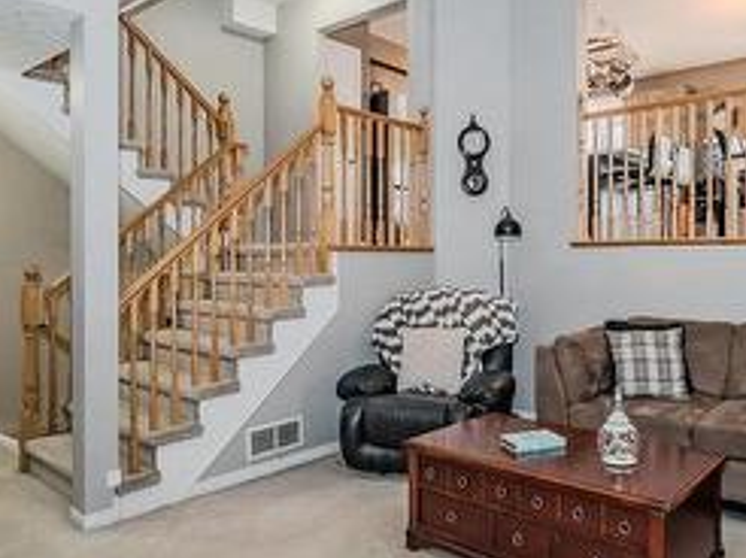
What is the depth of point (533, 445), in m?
2.559
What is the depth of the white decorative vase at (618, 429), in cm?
242.9
